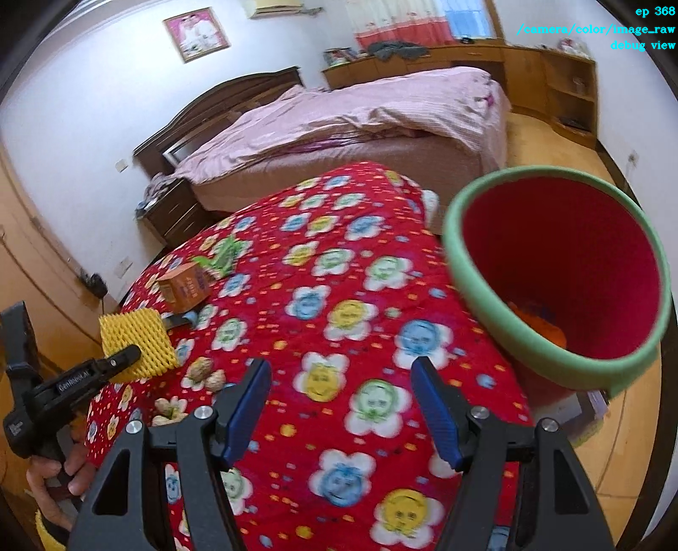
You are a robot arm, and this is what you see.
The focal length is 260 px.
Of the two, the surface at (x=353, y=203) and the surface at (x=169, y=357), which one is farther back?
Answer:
the surface at (x=353, y=203)
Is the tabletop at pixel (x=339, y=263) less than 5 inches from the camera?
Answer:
no
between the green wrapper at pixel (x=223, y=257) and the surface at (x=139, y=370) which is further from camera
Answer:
the green wrapper at pixel (x=223, y=257)
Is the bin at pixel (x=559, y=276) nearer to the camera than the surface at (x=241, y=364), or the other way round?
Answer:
the surface at (x=241, y=364)
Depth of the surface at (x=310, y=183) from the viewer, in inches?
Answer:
15.7 inches
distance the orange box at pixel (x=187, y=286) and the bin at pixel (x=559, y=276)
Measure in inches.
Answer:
19.2 inches
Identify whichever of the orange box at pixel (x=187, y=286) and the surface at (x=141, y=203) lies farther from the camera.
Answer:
the surface at (x=141, y=203)
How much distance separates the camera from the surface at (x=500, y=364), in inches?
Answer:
5.4 inches
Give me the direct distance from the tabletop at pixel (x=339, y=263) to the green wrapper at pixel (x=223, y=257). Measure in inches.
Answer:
7.2 inches
